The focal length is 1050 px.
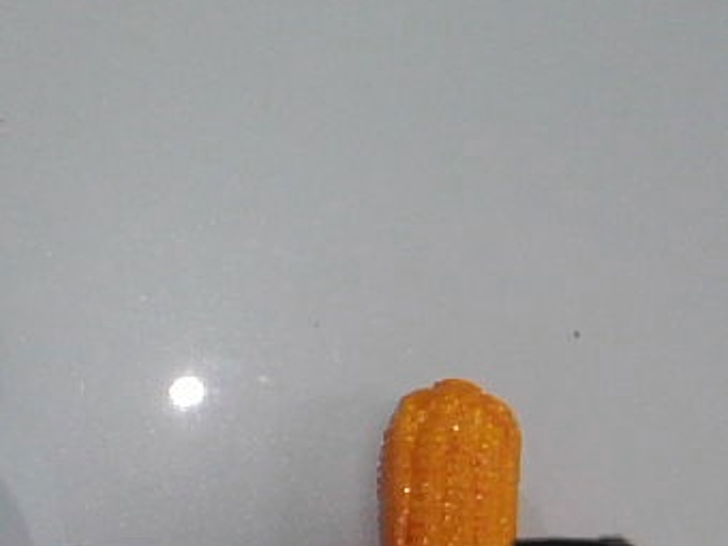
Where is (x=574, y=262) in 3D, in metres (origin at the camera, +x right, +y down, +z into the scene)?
(0.084, -0.004, 0.424)

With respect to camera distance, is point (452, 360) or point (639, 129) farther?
point (639, 129)

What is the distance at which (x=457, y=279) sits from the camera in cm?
42.1

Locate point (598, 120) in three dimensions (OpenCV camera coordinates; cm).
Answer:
(10.2, -6.6, 47.0)

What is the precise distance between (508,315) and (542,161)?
8.2cm

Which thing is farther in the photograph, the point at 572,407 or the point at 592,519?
the point at 572,407

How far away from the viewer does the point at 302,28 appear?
51.1 centimetres

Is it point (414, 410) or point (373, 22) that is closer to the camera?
point (414, 410)

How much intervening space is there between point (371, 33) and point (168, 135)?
11.1 centimetres

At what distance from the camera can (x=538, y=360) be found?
398 mm

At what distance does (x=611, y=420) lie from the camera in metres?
0.381

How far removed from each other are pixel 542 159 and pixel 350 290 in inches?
4.15

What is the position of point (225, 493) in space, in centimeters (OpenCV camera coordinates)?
(-4.9, 7.8, 36.7)

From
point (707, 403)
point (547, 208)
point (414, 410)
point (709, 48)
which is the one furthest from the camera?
point (709, 48)

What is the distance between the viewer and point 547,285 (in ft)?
1.370

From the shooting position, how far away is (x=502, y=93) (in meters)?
0.482

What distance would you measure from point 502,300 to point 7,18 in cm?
28.7

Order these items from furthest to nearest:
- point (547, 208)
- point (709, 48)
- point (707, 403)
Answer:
point (709, 48), point (547, 208), point (707, 403)

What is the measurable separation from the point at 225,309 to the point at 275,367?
0.034m

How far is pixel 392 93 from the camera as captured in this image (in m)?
0.484

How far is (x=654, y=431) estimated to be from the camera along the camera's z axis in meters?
0.379

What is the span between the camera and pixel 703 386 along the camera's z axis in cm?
38.9

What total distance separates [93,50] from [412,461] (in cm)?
28.2
